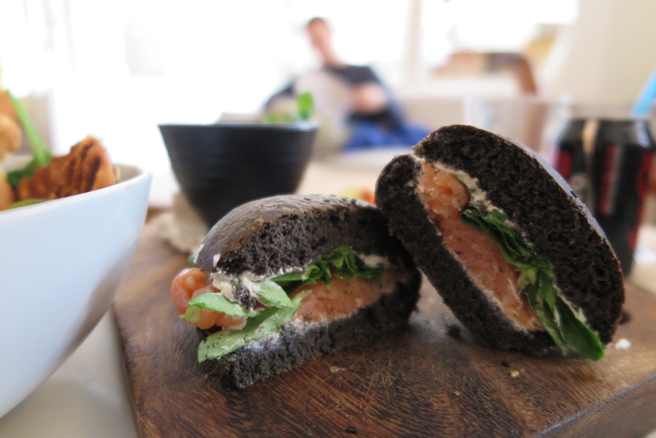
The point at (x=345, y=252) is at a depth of 30.2 cm.
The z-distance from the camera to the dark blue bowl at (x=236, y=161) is 40.2 cm.
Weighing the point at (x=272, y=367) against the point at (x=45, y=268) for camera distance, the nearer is the point at (x=45, y=268).
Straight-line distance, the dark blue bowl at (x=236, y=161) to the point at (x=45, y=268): 20.5 cm.
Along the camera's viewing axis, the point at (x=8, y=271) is 20.1 cm out.
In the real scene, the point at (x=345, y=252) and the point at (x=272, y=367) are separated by 7.4 cm, point to point.
